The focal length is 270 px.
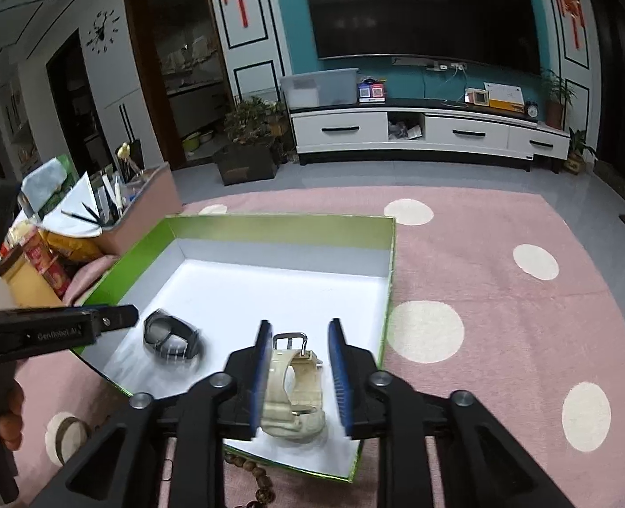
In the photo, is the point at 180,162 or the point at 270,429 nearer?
the point at 270,429

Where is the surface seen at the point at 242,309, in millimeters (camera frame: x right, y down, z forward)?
(-71, 57, 268)

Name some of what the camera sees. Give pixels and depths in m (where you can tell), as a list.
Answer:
- cream watch [295, 387]
- dark bead string [261, 493]
- black watch [173, 334]: 0.207 m

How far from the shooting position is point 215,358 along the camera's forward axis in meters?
0.224

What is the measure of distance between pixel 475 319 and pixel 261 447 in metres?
0.211

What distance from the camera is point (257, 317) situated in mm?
258

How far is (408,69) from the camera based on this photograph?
4.874ft

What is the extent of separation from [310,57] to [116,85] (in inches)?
76.62

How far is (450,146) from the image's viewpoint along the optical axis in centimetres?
149.2

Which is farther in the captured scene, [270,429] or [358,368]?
[270,429]

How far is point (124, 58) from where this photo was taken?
5.242 ft

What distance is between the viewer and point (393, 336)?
22.1 centimetres

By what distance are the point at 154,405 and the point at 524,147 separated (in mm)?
2097

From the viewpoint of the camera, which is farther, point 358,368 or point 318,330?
point 318,330

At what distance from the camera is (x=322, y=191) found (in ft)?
1.435

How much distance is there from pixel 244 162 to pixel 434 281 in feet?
5.329

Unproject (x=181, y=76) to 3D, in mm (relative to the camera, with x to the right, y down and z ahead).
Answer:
(-1838, -2555, 2976)

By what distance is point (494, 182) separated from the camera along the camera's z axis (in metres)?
1.357
